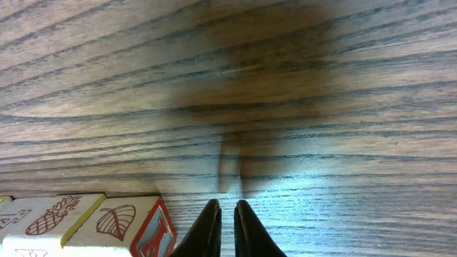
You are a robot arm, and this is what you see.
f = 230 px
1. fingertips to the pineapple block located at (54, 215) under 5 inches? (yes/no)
yes
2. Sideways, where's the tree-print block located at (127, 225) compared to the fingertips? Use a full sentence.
Laterally, the tree-print block located at (127, 225) lies away from the gripper tips by 0.041 metres to the left.
